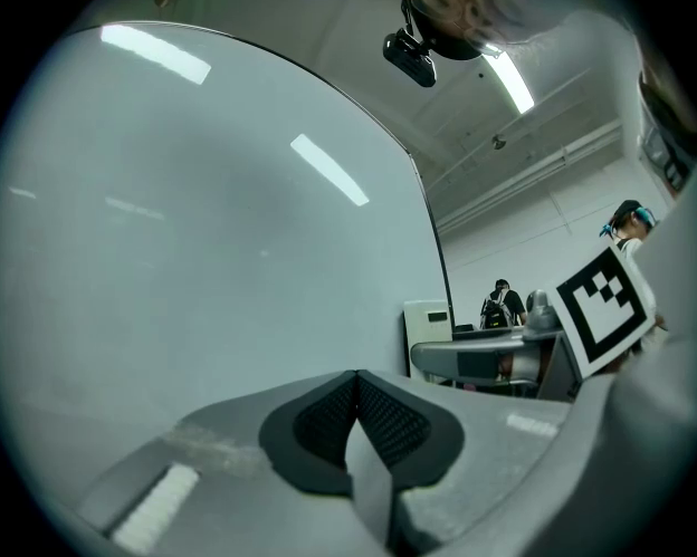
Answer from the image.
Of the spot at pixel (376, 195) and the spot at pixel (466, 237), the shallower in depth is the spot at pixel (376, 195).
Of the spot at pixel (489, 213) and the spot at pixel (428, 180), the shallower in depth is the spot at pixel (489, 213).
The z-distance from the camera to the spot at pixel (469, 303) is 2.56 m.
The estimated depth of the spot at pixel (476, 282) from the camera is 2.51 m.
The spot at pixel (480, 227) lies at roughly 2.50 m from the camera.
The Euclidean distance from the spot at pixel (469, 303) to the spot at pixel (428, 180) measures 2.44 m.
A straight line from the spot at pixel (466, 237) to the spot at pixel (376, 195) would be 3.33 m long.
